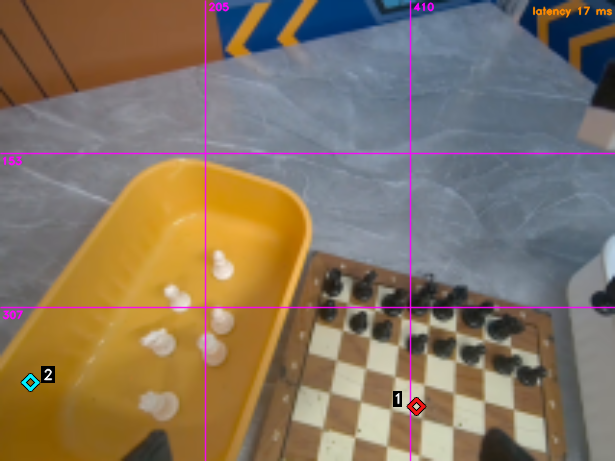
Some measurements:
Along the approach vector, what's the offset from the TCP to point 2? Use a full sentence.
For the fingertips to be even with point 2, the arm must advance 10.6 cm.

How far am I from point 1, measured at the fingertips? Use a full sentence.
From the fingertips, the distance to point 1 comes to 19.3 cm.

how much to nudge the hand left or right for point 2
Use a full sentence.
I need to move sideways to line up with point 2, and the move is 20.3 cm to the left.

